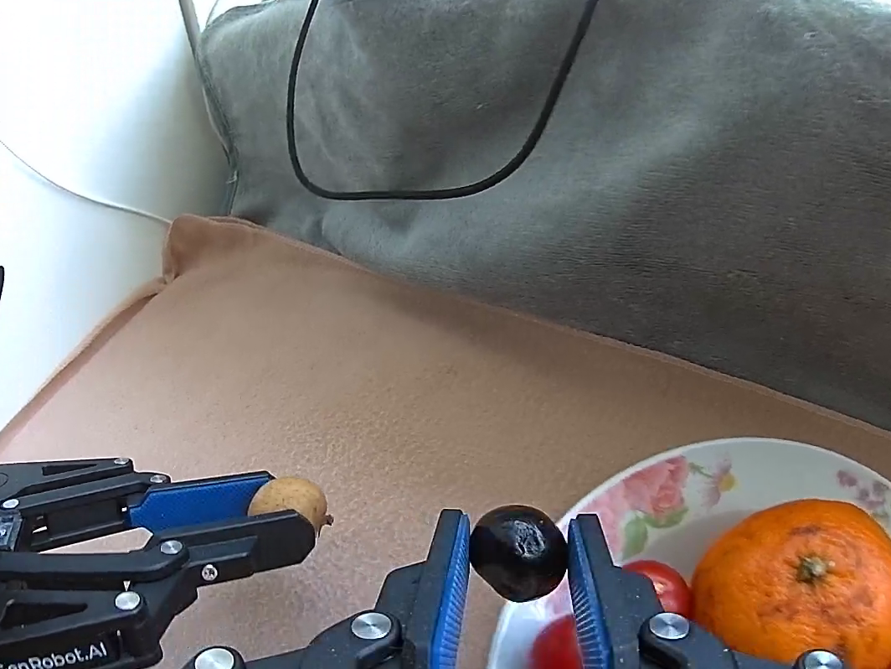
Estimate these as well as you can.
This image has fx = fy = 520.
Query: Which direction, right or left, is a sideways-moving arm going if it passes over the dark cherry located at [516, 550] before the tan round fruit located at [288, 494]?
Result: left
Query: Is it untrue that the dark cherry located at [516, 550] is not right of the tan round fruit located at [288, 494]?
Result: yes
